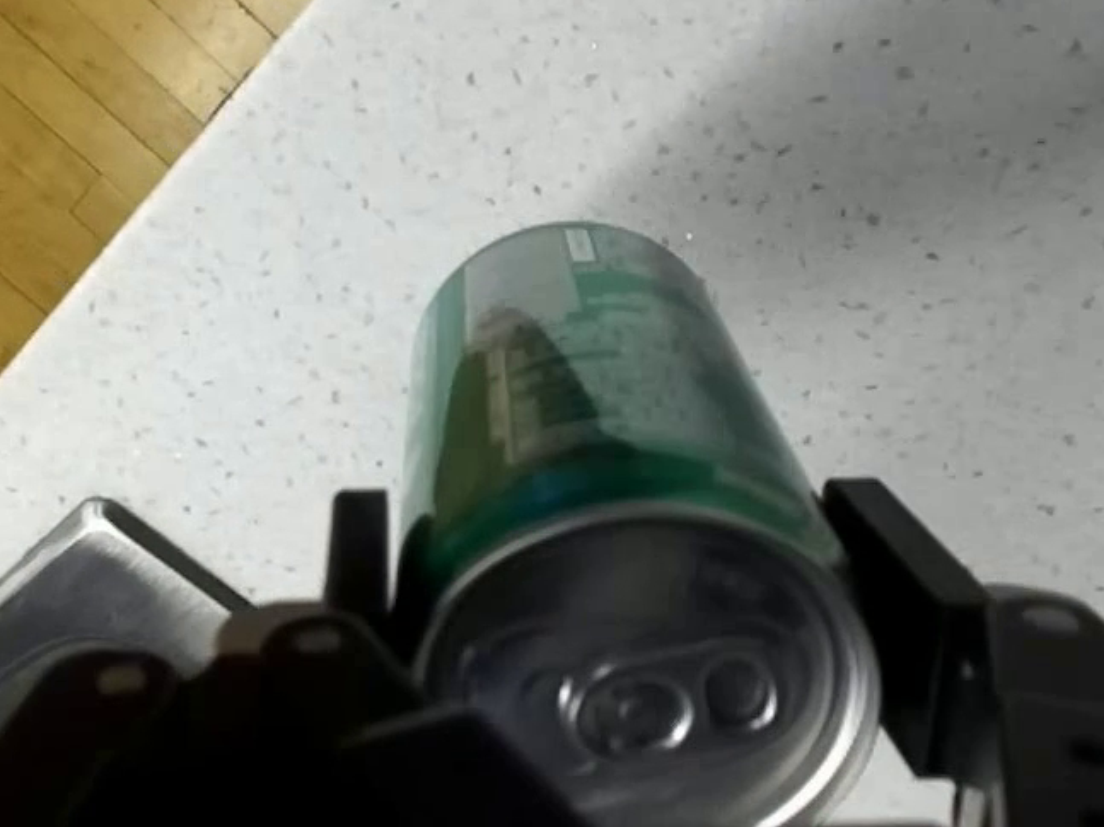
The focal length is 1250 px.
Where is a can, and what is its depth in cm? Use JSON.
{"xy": [621, 560], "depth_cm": 13.5}
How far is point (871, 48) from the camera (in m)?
0.272
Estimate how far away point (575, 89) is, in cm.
28.8
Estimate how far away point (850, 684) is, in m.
0.137
